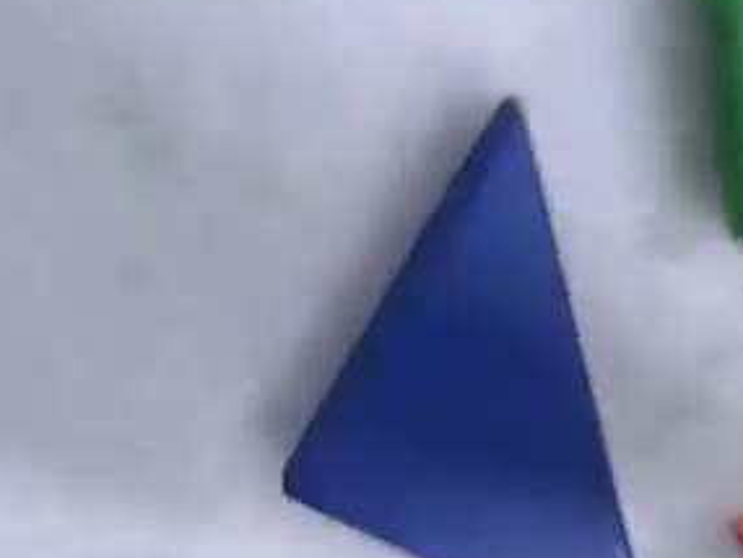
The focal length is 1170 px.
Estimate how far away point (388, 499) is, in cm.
12.9
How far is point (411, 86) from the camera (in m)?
0.120
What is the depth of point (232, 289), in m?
0.127
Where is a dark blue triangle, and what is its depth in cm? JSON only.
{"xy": [481, 424], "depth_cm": 12.6}
